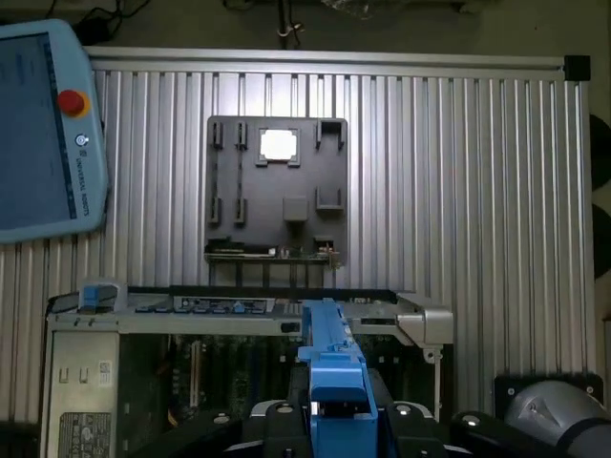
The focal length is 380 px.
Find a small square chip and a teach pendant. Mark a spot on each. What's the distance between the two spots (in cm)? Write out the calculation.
Small square chip: at (278, 143), depth ≈ 53.5 cm
Teach pendant: at (38, 134), depth ≈ 51.5 cm
Difference across the image ≈ 33.1 cm
Depth difference = 53.5 - 51.5 = 2.0 cm
Distance = √(difference across the image² + depth difference²) = √(33.1² + 2.0²) = 33.2 cm
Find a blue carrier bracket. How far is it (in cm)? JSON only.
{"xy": [334, 377], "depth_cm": 10.6}
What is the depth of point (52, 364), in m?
0.372
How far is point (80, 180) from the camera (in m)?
0.510
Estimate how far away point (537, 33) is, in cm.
145.6
